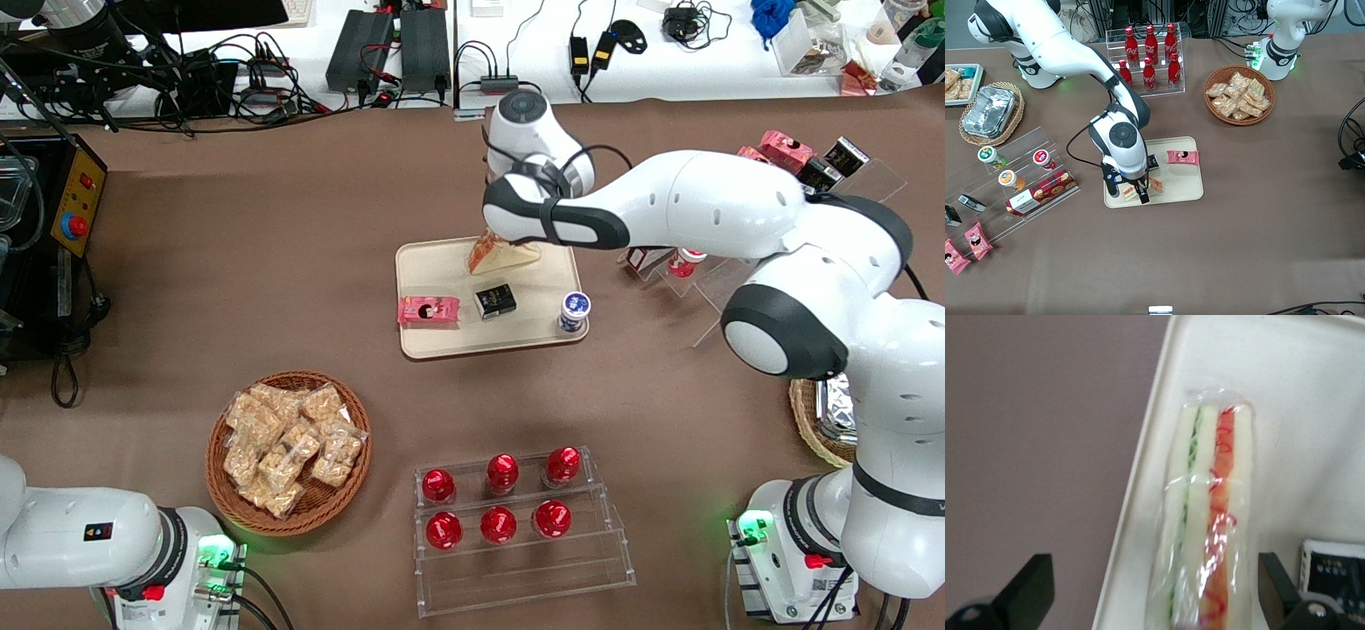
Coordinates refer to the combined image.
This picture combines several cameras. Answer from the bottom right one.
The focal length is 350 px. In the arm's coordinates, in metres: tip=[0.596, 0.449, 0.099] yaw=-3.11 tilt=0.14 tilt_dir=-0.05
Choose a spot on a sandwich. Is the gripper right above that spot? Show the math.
Sandwich: pixel (1208, 526)
Where the gripper would land: (1172, 527)
Gap right in the image ≈ 0.020 m
Gap up in the image ≈ 0.001 m
Image right, in the arm's axes = (cos(yaw), sin(yaw)) = (cos(-3.11), sin(-3.11)) = (-1.000, -0.032)
Image up, in the arm's axes = (-sin(yaw), cos(yaw)) = (0.032, -1.000)
Move = gap right × image right + gap up × image up = 0.020 × (-1.000, -0.032) + 0.001 × (0.032, -1.000) = (-0.020, -0.002) m
Goal = tip + move = (0.596, 0.449) + (-0.020, -0.002) = (0.576, 0.447) m
Distance to move = √((-0.020)² + (-0.002)²) = 0.02010 m
Lined up (within 0.02 m)? 0.02010 ≥ 0.02, so no
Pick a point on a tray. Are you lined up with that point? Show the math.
Tray: pixel (1321, 400)
Where the gripper would land: (1172, 527)
Gap right in the image ≈ 0.093 m
Gap up in the image ≈ 0.066 m
Image right, in the arm's axes = (cos(yaw), sin(yaw)) = (cos(-3.11), sin(-3.11)) = (-1.000, -0.032)
Image up, in the arm's axes = (-sin(yaw), cos(yaw)) = (0.032, -1.000)
Move = gap right × image right + gap up × image up = 0.093 × (-1.000, -0.032) + 0.066 × (0.032, -1.000) = (-0.091, -0.069) m
Goal = tip + move = (0.596, 0.449) + (-0.091, -0.069) = (0.505, 0.380) m
Distance to move = √((-0.091)² + (-0.069)²) = 0.114 m
Lined up (within 0.02 m)? 0.114 ≥ 0.02, so no
